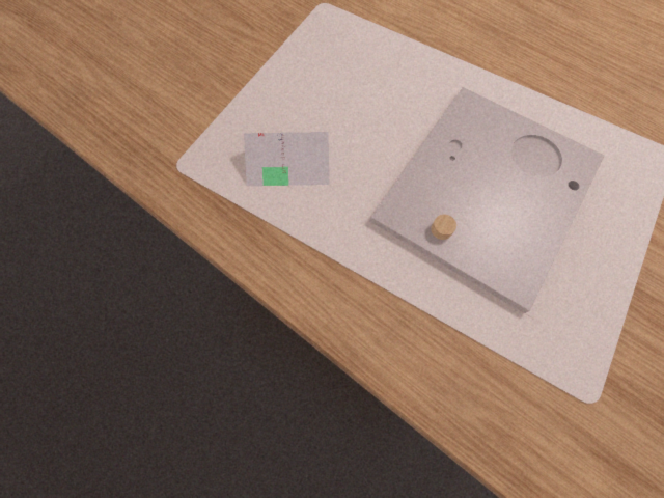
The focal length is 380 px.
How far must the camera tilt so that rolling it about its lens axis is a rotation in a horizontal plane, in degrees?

22

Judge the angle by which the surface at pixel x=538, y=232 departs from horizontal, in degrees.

0

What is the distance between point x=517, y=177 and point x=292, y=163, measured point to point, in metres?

0.24

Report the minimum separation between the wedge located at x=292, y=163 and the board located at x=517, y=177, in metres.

0.06

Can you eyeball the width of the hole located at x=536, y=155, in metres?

0.05

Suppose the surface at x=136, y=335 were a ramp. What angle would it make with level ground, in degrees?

0

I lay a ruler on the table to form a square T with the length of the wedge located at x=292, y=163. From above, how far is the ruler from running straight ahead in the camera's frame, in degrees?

1

